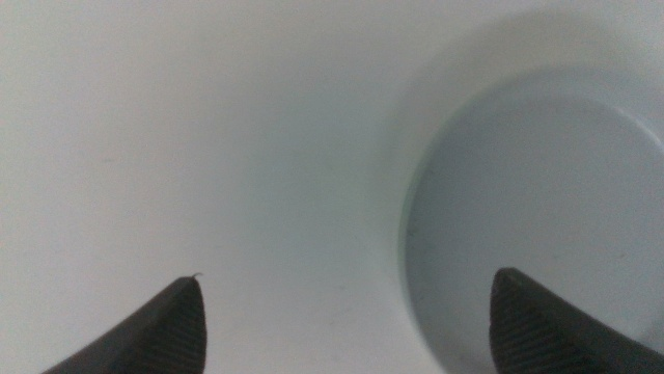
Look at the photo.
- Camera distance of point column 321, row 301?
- 9.6 inches
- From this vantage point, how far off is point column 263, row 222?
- 9.3 inches
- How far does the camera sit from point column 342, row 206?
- 9.6 inches
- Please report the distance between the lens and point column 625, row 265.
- 10.7 inches
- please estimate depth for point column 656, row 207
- 10.7 inches
